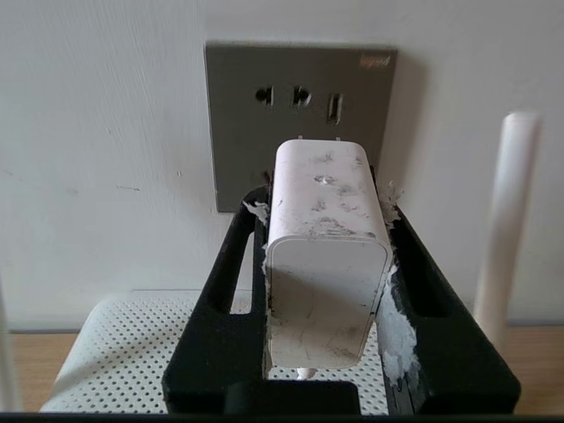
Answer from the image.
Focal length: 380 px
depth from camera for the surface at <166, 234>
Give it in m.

approximately 0.222m

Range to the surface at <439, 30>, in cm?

approximately 17.3cm

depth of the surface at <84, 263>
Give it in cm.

approximately 23.0cm

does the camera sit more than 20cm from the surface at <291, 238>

no

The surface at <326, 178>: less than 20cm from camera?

yes

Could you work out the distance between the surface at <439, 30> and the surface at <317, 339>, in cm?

approximately 14.9cm

